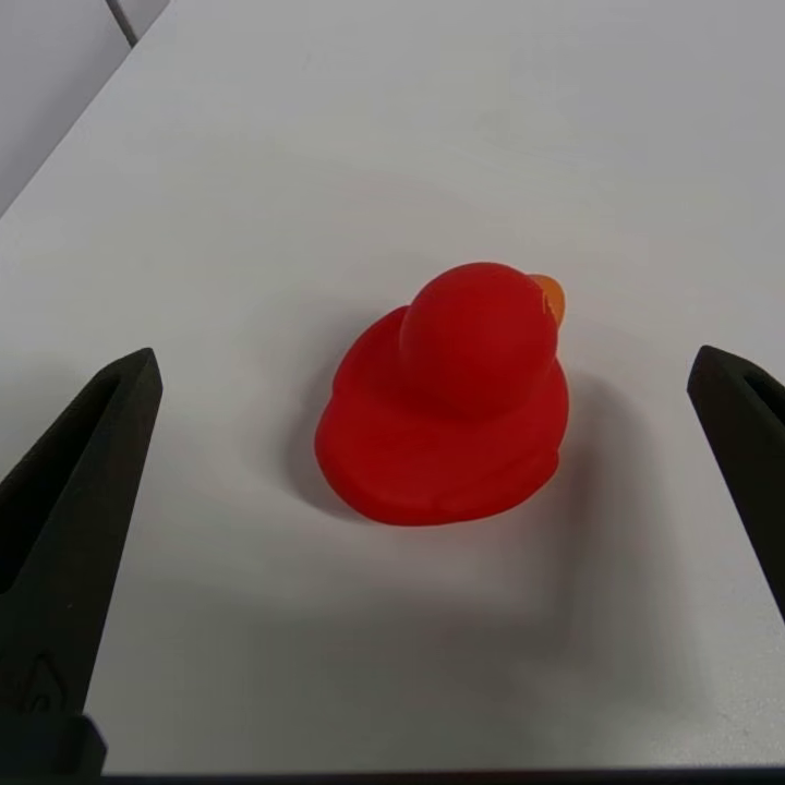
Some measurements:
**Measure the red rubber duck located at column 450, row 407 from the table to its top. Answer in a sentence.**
I'd say 4.1 centimetres.

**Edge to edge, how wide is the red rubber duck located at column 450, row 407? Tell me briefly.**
4.5 centimetres, roughly.

